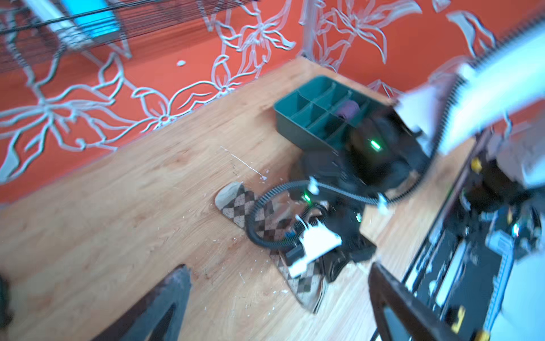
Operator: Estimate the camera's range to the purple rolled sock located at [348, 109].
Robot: Roughly 55.0 centimeters
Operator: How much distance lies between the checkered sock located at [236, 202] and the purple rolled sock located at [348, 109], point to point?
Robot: Roughly 39.2 centimeters
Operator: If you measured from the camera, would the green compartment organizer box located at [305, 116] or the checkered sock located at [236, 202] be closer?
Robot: The checkered sock
